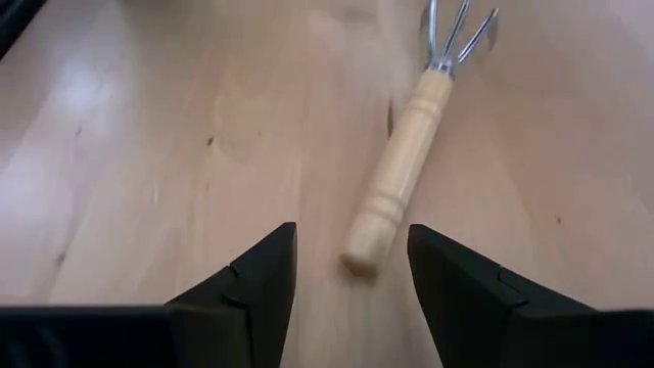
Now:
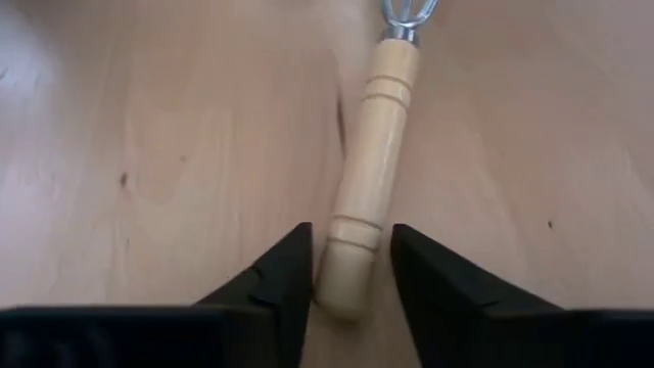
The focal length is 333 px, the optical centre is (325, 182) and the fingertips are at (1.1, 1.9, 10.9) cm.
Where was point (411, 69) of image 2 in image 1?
[445, 94]
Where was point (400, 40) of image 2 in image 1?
[439, 72]
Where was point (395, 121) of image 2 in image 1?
[427, 130]
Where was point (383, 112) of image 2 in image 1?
[417, 123]
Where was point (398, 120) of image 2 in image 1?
[429, 130]
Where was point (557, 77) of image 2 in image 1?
[571, 112]
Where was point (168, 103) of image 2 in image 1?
[251, 91]
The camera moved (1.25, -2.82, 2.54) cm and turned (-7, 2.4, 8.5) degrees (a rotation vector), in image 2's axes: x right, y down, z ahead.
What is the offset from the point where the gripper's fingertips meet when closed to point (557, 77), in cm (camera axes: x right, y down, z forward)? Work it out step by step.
Match in image 1: (571, 112)
Lens distortion: small
Without the rotation = (571, 112) rotated by (7, -2.4, -8.5) degrees = (543, 35)
Shift in y = 35 - 77 = -42 px
Pixels from centre = 35 - 182 = -147 px
Depth = (focal length * move down - pixels from centre * move ahead) / shift = (333 * (-2.82) - (-147) * 2.54) / (-42) = (-939.06 - (-373.38)) / (-42) = -565.68 / (-42) = 13.5 cm
Right of the camera: about 9.6 cm
Down from the camera: about -4.3 cm
From the fingertips = (right, down, depth) - fingertips = (9.6, -4.3, 13.5) - (1.1, 1.9, 10.9) = (8.5, -6.2, 2.6) cm
Is that point where the fingertips would close? no
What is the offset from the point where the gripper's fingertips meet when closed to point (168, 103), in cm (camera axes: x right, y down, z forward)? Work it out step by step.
Match in image 1: (251, 91)
Lens distortion: small
Without the rotation = (251, 91) rotated by (7, -2.4, -8.5) degrees = (216, 58)
Shift in x = 216 - 168 = 48 px
Pixels from centre = 216 - 325 = -109 px
Depth = (focal length * move right - pixels from centre * move ahead) / shift = (333 * 1.25 - (-109) * 2.54) / 48 = (416.25 - (-276.86)) / 48 = 693.11 / 48 = 14.4 cm
Right of the camera = (x - centre x) * depth / focal length = (168 - 325) * 14.4 / 333 = -6.8 cm
Down from the camera = (y - centre y) * depth / focal length = (103 - 182) * 14.4 / 333 = -3.4 cm
From the fingertips = (right, down, depth) - fingertips = (-6.8, -3.4, 14.4) - (1.1, 1.9, 10.9) = (-7.9, -5.3, 3.5) cm
Is that point where the fingertips would close? no
